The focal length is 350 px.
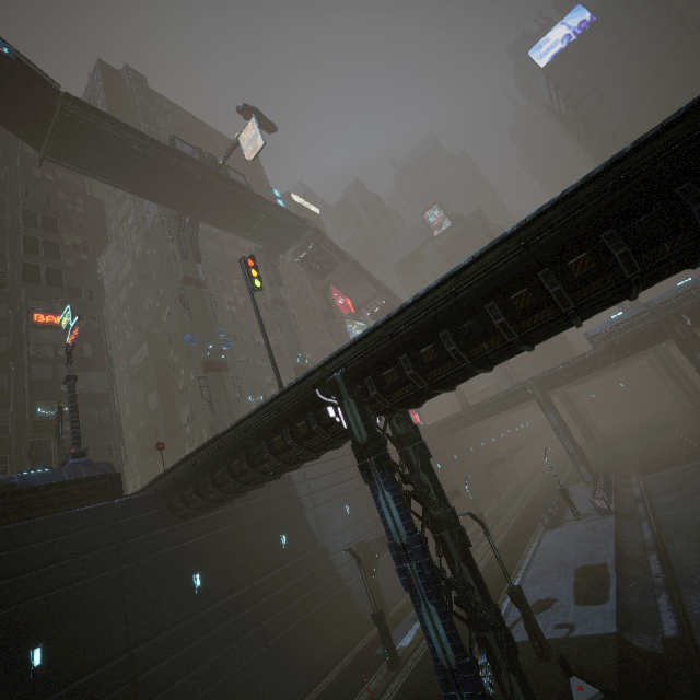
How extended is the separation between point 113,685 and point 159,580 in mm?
3541

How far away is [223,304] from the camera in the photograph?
43.4 metres

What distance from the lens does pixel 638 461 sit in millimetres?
43312

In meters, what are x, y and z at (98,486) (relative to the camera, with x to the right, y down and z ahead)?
(-11.91, 6.46, 16.61)

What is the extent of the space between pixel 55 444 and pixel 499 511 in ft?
143

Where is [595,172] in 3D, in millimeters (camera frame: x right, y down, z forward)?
(4730, -3424, 6742)

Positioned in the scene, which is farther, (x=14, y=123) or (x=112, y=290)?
(x=112, y=290)

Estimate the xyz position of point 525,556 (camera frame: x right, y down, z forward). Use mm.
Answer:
(12398, 14561, 24719)

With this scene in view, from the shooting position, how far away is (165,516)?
17.4 meters

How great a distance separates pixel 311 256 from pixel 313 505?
30.3 metres

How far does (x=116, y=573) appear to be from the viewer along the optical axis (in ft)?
49.0

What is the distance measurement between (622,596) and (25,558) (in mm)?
25280

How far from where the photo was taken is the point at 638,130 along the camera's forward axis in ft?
183

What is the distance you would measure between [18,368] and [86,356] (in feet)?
15.5

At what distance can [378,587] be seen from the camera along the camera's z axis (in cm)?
2414

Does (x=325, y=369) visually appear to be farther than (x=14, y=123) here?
No

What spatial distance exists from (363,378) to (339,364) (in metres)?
1.01

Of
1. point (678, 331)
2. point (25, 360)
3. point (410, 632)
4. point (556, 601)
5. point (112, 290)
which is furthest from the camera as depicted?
point (112, 290)

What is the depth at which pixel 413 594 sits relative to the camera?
31.8 ft

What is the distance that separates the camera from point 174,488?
16500 millimetres

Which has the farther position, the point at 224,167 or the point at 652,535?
the point at 224,167

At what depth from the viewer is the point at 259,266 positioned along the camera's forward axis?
140 ft

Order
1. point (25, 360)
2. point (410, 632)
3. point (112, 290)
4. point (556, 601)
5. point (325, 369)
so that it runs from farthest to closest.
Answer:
point (112, 290) → point (25, 360) → point (410, 632) → point (556, 601) → point (325, 369)
